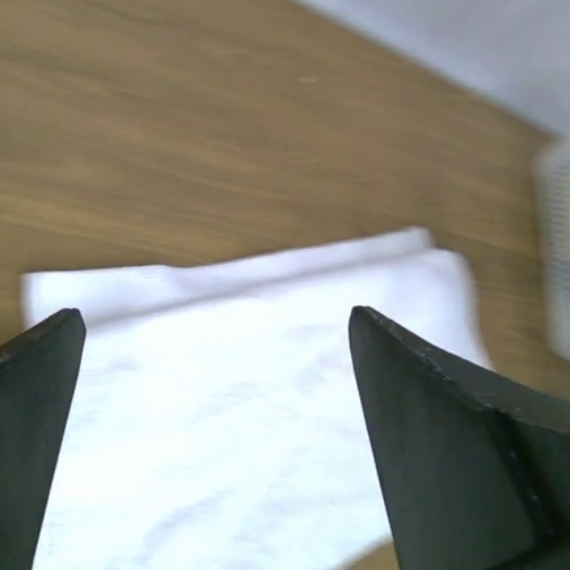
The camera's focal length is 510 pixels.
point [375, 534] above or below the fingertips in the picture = below
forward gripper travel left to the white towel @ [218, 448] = 0.035m
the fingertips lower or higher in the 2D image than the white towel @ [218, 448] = higher
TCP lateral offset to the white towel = right by 0.003m
